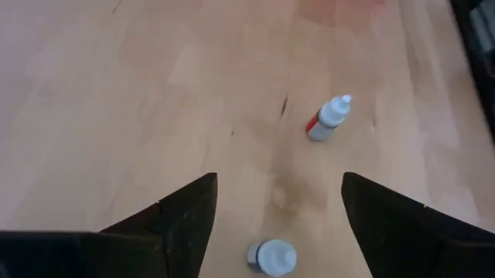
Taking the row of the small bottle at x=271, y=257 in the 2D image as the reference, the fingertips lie above it.
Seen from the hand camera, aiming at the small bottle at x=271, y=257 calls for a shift down.
